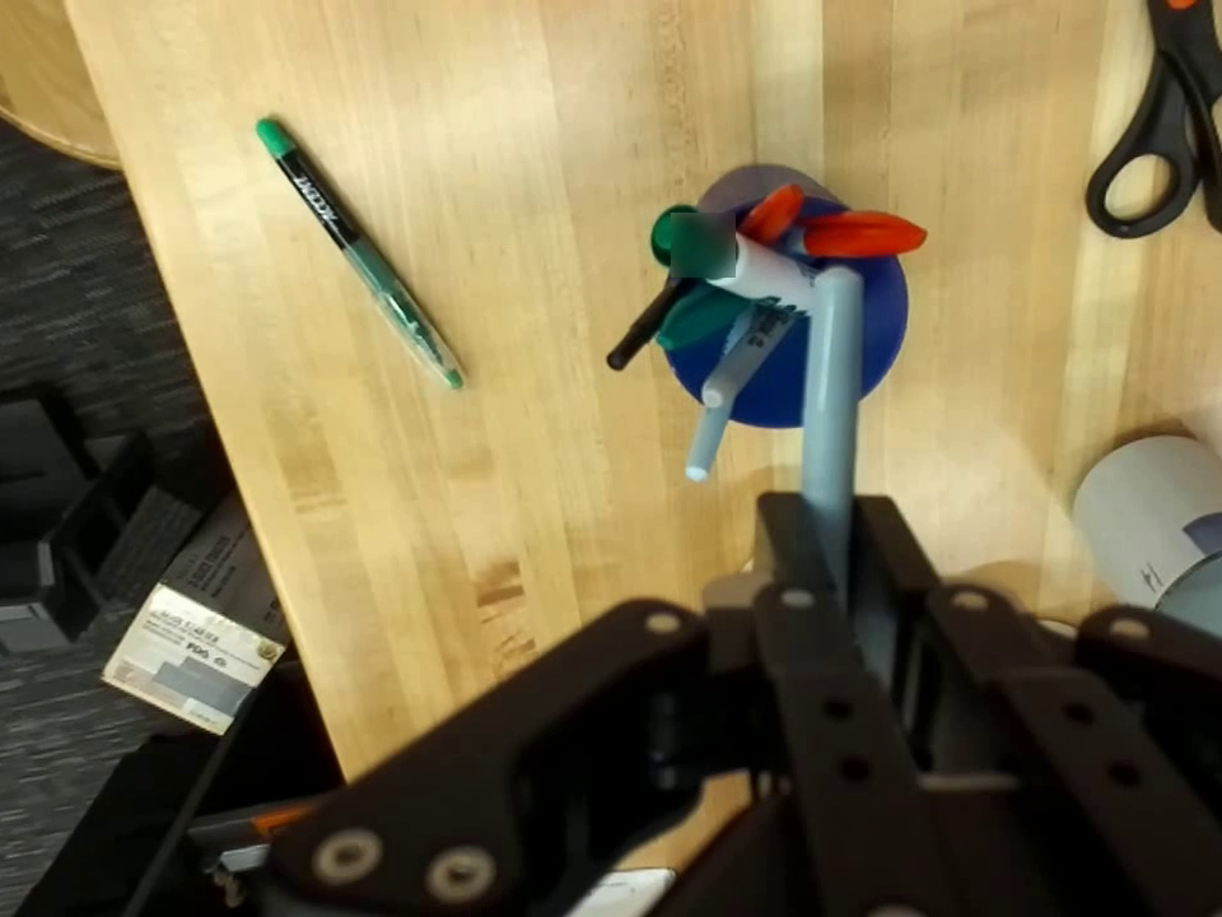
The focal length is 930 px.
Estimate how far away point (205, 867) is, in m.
1.29
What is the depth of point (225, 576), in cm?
141.2
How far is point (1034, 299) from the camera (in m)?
0.40
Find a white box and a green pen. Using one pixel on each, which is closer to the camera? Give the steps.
White box: pixel (203, 645), depth ≈ 132.8 cm
Green pen: pixel (395, 301), depth ≈ 39.9 cm
Comparison: 39.9 < 132.8
Closer: green pen
